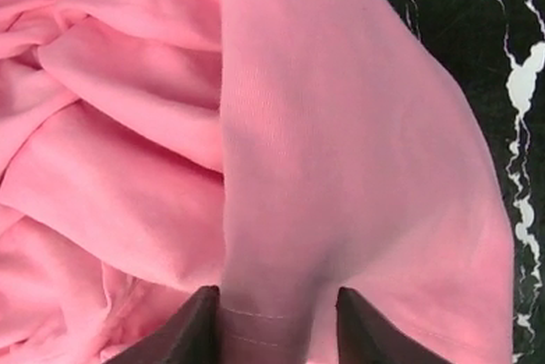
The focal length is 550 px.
the pink cloth located at (114, 102) depth along approach from the gripper tips ... 9 centimeters.
the pink cloth located at (114, 102) horizontal offset from tool tip ... Left: 6 centimeters.
